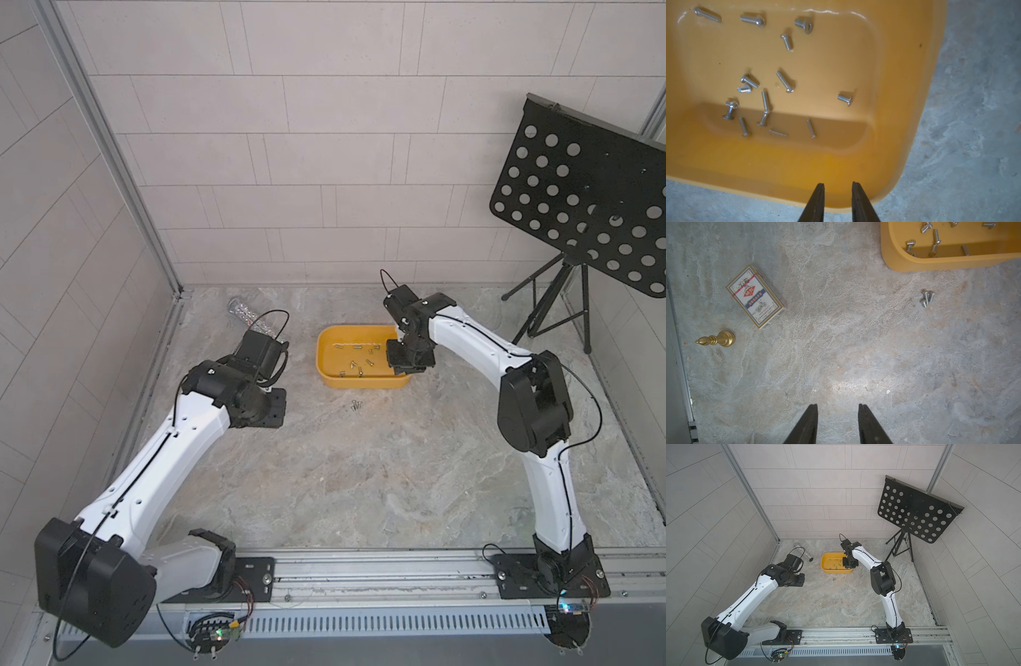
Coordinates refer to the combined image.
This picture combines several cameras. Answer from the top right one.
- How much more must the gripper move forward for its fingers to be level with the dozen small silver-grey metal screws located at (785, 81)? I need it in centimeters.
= 7.5
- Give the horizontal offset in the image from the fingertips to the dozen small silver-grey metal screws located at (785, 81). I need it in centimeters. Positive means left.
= 6.0
